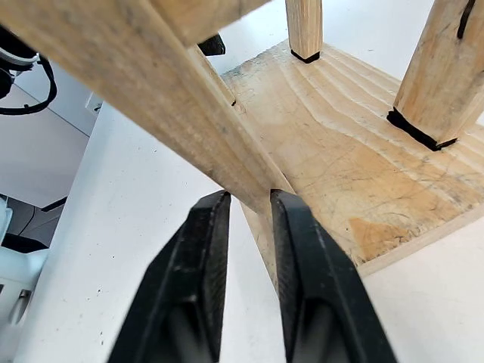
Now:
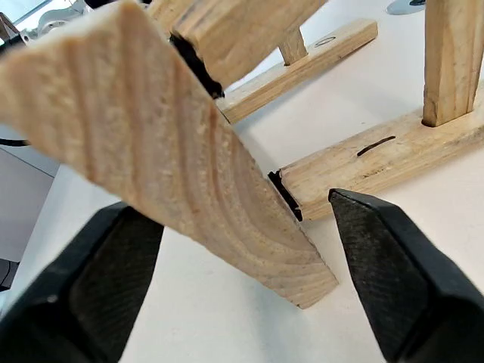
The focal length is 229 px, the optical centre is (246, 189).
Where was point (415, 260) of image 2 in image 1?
on the gripper
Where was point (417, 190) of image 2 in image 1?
out of view
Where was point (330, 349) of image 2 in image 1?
out of view
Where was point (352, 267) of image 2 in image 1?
on the gripper
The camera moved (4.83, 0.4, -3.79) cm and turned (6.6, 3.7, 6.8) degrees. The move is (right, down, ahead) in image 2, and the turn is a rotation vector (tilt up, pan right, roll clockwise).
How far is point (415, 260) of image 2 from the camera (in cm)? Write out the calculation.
Same point in image 1: it moves with the camera, so can't triangulate
Depth by eye ≈ 5.4 cm
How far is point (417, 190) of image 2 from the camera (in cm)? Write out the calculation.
Same point in image 1: out of view, so can't triangulate
Depth by eye ≈ 13.0 cm
